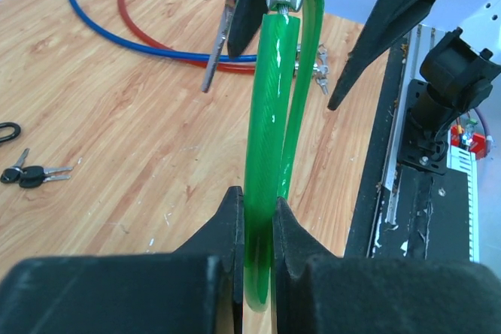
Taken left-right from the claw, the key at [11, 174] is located 11.9 inches left.
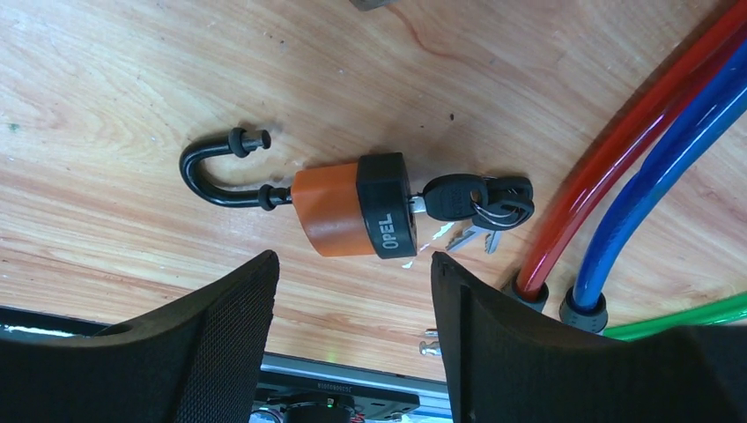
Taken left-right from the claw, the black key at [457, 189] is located 1.5 inches right.
